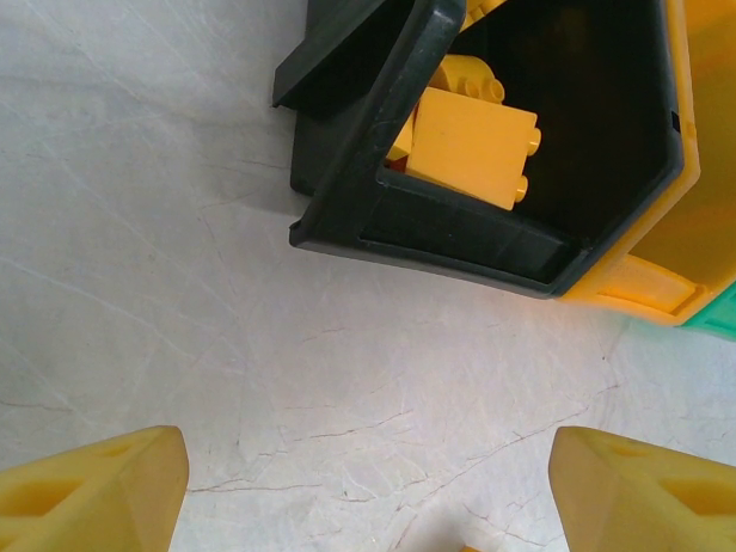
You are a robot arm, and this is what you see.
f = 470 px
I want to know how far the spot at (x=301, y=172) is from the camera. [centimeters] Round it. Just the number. 15
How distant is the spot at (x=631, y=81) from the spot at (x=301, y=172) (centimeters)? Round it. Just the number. 13
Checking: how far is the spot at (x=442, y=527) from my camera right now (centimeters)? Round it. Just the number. 18
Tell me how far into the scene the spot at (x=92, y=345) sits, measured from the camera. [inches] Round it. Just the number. 5
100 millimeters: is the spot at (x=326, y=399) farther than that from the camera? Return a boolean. True
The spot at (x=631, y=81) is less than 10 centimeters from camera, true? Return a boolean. False
